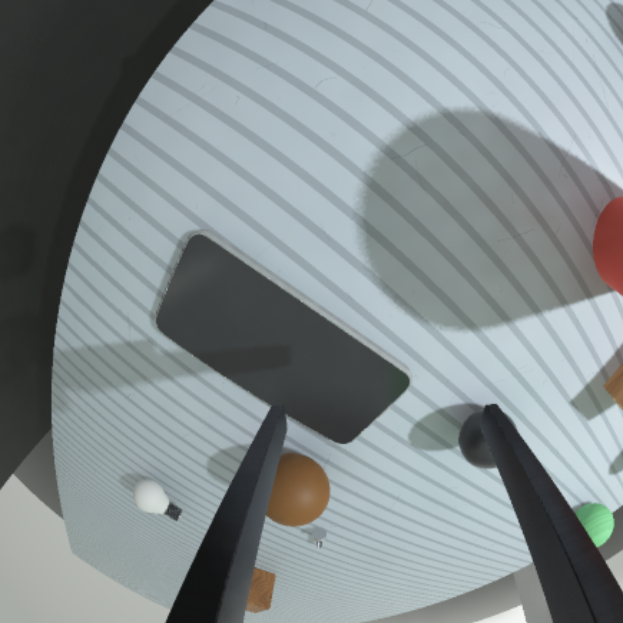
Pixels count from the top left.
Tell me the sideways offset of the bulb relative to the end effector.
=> 206 millimetres to the left
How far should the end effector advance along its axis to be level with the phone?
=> 70 millimetres
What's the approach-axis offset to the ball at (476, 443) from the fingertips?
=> 47 millimetres
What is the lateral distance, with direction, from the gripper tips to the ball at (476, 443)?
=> 60 millimetres to the right
